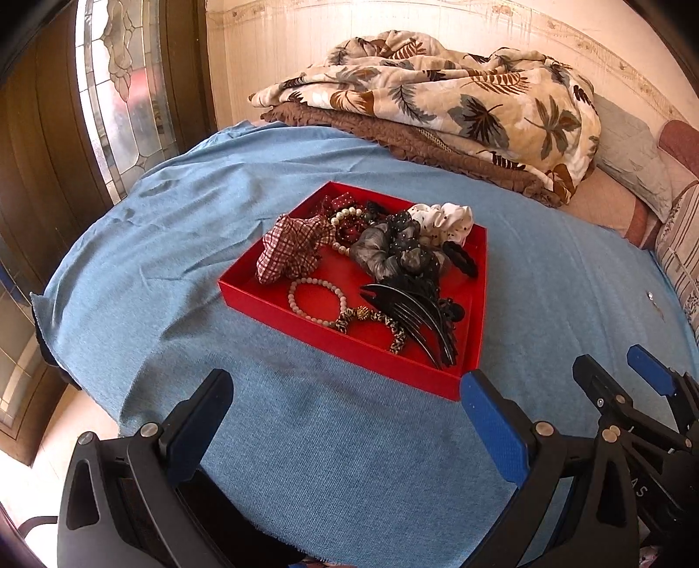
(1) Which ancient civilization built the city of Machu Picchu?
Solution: The Inca civilization built Machu Picchu.
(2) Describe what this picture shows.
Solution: A red tray of scrunchies, beaded bracelets and a black hair clip sits on a blue cloth, with gripper fingers in front and a folded leaf-patterned blanket behind.
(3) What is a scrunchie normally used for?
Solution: Tying back hair.
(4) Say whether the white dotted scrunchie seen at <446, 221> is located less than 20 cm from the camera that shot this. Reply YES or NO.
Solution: NO
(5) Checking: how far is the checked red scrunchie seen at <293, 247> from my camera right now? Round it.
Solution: 24 cm
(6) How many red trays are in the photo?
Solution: There is one red tray.
